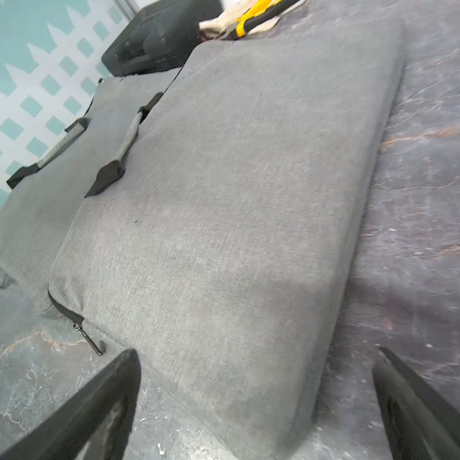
Q: How far apart are the jaw tips and the grey bag at pixel (204, 259)? Use a full sentence.
A: The gap between the jaw tips and the grey bag at pixel (204, 259) is about 12.7 cm.
